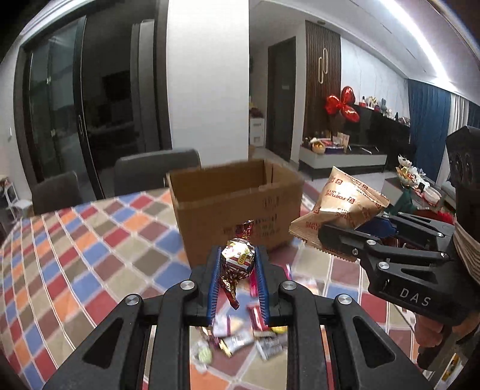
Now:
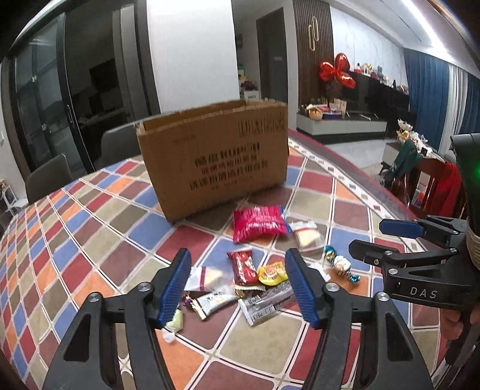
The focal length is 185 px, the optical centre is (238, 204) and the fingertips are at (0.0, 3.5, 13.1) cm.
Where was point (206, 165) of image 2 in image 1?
[232, 232]
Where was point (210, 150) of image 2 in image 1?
[236, 221]
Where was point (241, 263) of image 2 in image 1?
[258, 315]
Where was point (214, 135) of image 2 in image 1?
[241, 209]
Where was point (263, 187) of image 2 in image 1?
[274, 246]
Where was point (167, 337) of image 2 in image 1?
[199, 368]
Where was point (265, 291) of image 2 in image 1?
[275, 337]
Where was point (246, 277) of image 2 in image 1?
[261, 325]
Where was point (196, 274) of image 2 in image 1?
[223, 322]
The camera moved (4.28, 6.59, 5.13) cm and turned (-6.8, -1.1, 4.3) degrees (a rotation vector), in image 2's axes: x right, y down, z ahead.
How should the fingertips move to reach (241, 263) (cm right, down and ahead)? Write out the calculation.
Same point in image 1: (258, 315)
Lens distortion: too large to triangulate
Depth by eye ≈ 20.3 cm
Right of the camera ≈ 0.4 cm
Down from the camera ≈ 6.8 cm
Offset = (right, down, depth) − fingertips = (0.4, 6.8, 20.3) − (0.0, 3.5, 13.1) = (0.4, 3.3, 7.2) cm
If I closed now, would that point be between the fingertips? no
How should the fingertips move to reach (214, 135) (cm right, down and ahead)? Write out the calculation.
Same point in image 1: (241, 209)
Lens distortion: too large to triangulate
Depth by eye ≈ 23.2 cm
Right of the camera ≈ -3.2 cm
Down from the camera ≈ -9.1 cm
Offset = (right, down, depth) − fingertips = (-3.2, -9.1, 23.2) − (0.0, 3.5, 13.1) = (-3.2, -12.6, 10.1) cm
If I closed now, would that point be between the fingertips? no
